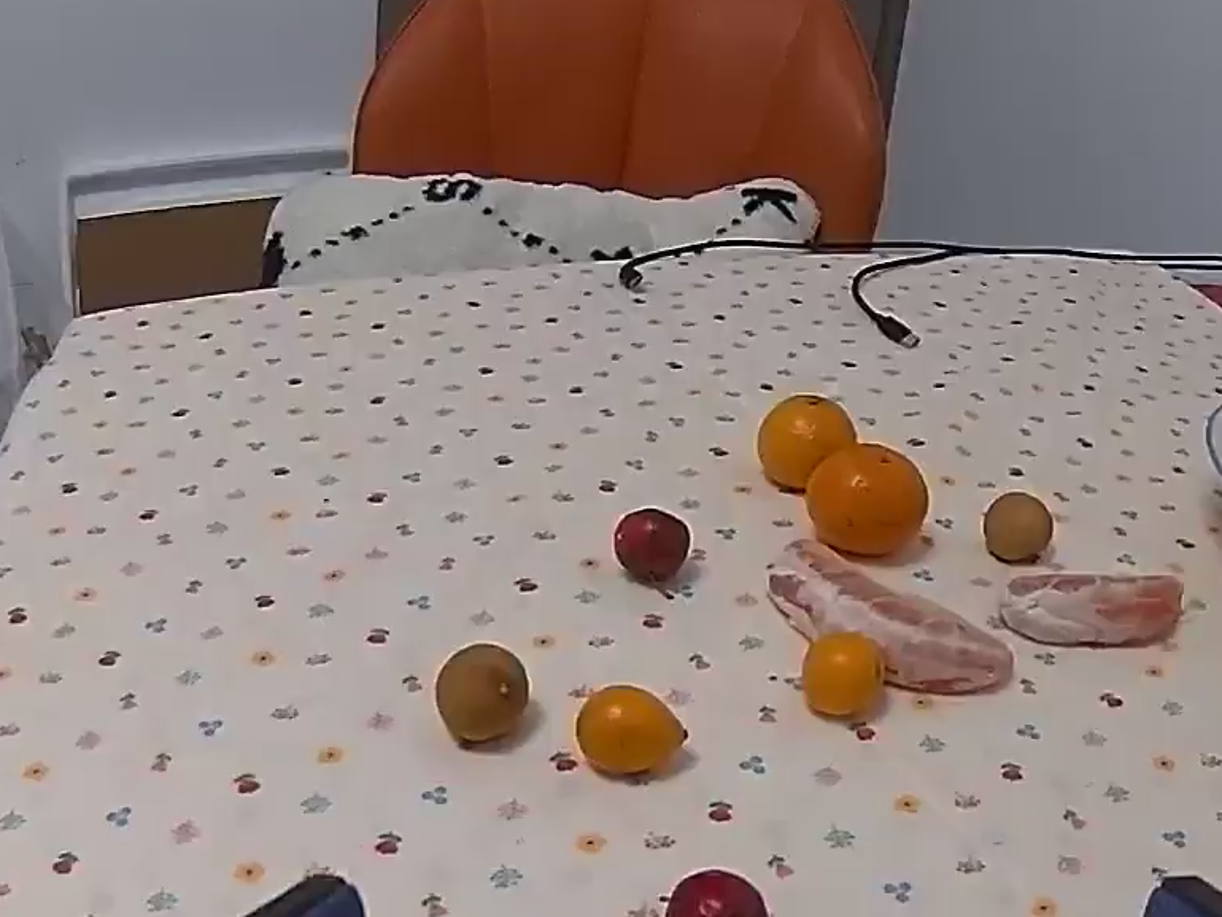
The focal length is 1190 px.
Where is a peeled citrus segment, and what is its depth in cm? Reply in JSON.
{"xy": [900, 636], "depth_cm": 36.9}
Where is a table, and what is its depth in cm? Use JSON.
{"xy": [264, 533], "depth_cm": 40.4}
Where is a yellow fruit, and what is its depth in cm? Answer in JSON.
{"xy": [630, 731], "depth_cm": 32.1}
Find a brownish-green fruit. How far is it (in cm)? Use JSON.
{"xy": [482, 695], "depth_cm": 32.2}
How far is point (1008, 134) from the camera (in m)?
1.691
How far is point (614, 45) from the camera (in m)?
1.021
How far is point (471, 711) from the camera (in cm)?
32.1
